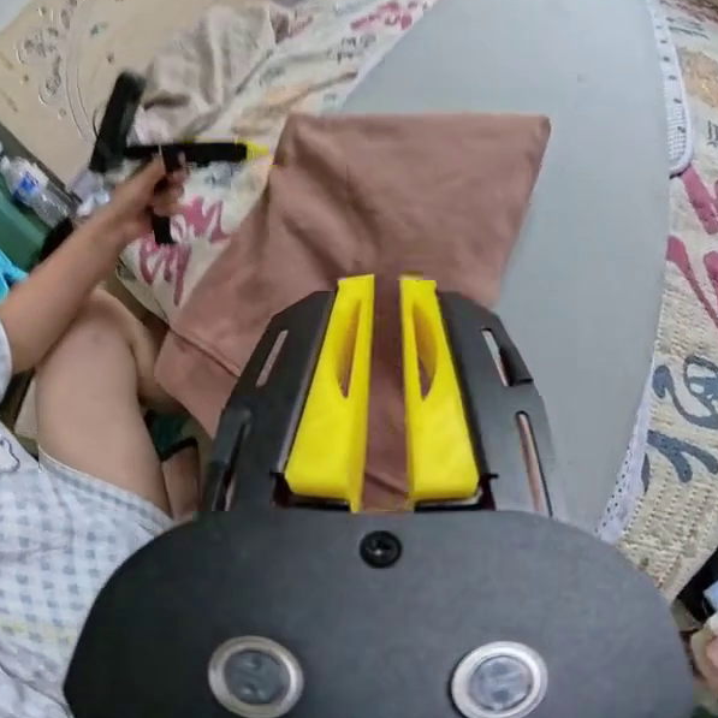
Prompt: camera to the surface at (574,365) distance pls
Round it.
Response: 25 centimeters

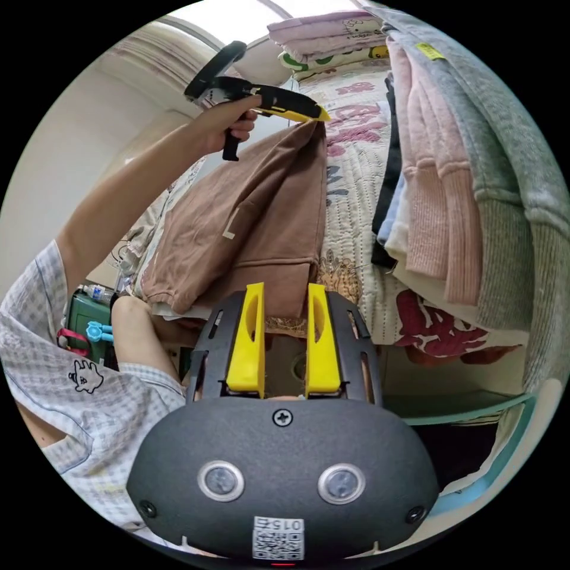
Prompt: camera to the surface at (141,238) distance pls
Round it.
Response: 82 centimeters

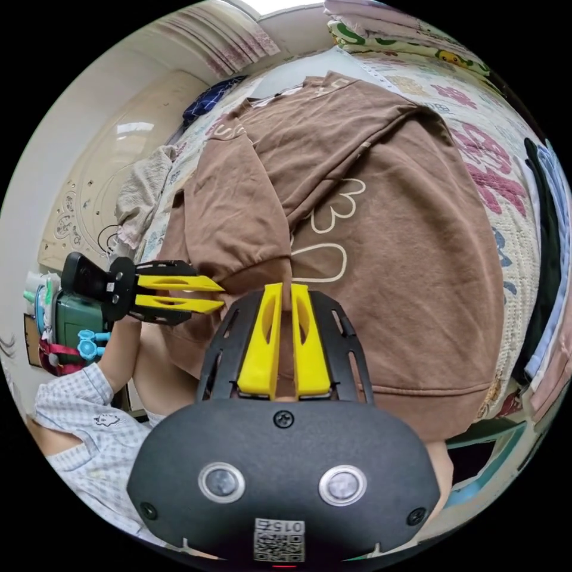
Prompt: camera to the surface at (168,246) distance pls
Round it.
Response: 42 centimeters

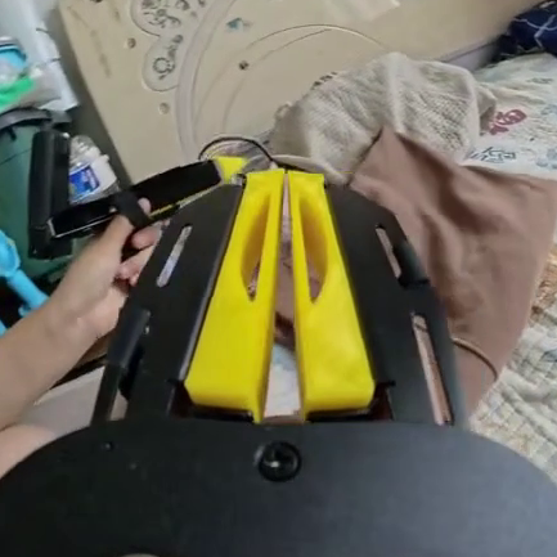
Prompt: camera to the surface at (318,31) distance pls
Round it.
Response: 93 centimeters

